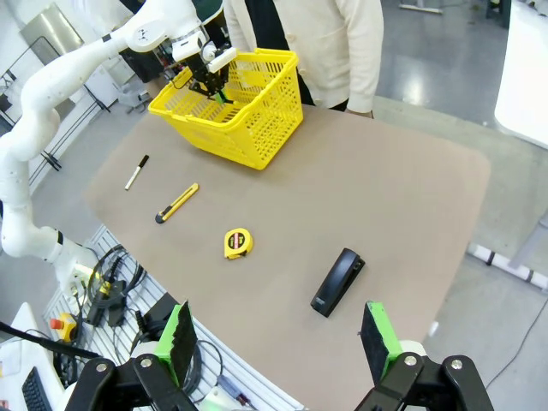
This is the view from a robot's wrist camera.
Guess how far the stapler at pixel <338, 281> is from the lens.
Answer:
19.2 inches
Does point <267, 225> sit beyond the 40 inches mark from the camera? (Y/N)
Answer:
N
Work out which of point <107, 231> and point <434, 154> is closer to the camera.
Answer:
point <434, 154>
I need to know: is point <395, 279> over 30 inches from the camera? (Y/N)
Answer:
N
